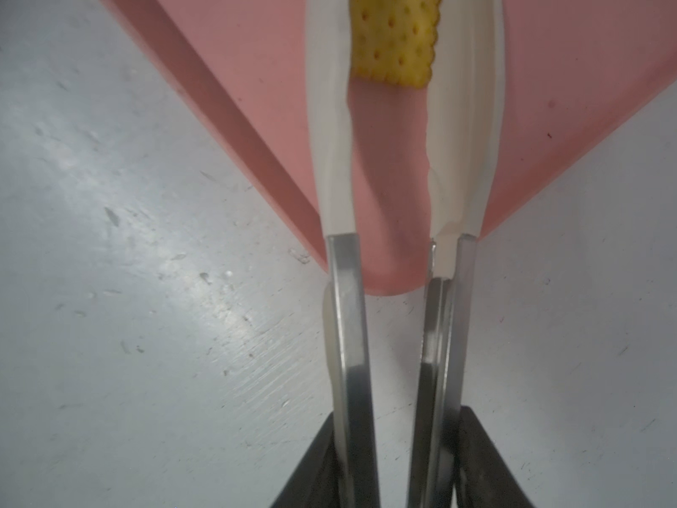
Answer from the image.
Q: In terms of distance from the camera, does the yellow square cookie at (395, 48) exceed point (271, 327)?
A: No.
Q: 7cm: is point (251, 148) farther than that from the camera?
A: Yes.
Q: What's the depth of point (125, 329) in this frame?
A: Seen from the camera, point (125, 329) lies at a depth of 12.3cm.
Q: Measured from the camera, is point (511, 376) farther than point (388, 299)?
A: Yes.
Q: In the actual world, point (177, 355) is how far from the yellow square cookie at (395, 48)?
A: The straight-line distance between point (177, 355) and the yellow square cookie at (395, 48) is 14.2cm.
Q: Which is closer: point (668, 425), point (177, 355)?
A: From the camera's viewpoint, the closer of point (668, 425) and point (177, 355) is point (177, 355).
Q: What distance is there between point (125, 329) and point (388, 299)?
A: The estimated distance from point (388, 299) to point (125, 329) is 10.7cm.
